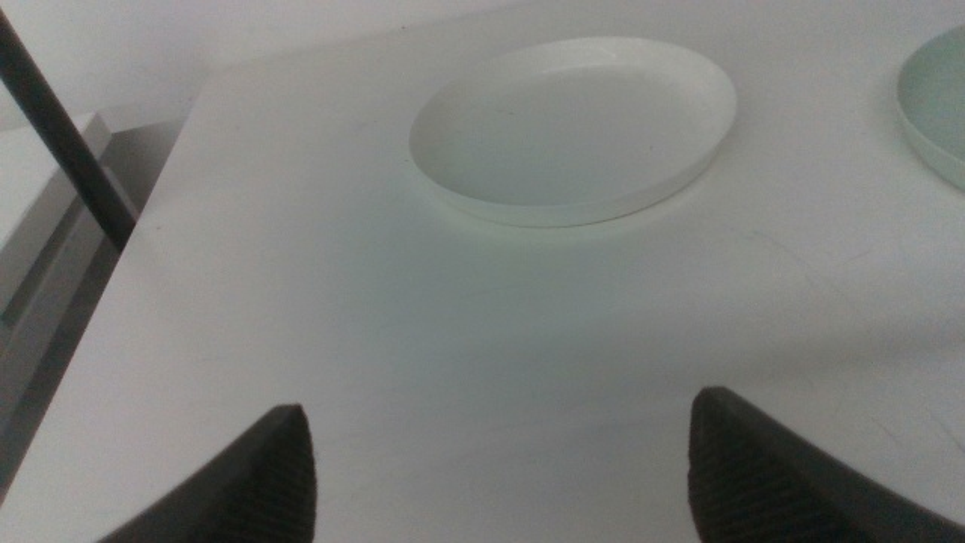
Query: fingertips—the dark pole located at (62, 136) distance? Reply in plain English.
Result: Straight-line range from the fingertips to the dark pole located at (62, 136): 0.369 meters.
Query: relative position of the mint bowl located at (940, 104) wrt fingertips in gripper coords
Answer in a sentence.
Result: The end effector reaches the mint bowl located at (940, 104) with its fingertips after moving 0.244 meters to the right, 0.024 meters up and 0.278 meters forward.
